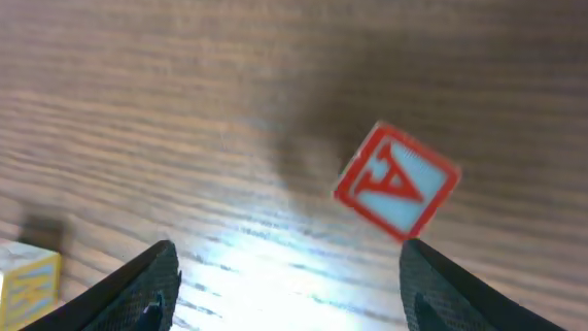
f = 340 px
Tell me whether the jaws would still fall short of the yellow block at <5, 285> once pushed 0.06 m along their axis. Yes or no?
no

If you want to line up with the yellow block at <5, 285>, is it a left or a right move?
left

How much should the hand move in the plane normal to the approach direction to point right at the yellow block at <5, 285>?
left 0.122 m / down 0.045 m

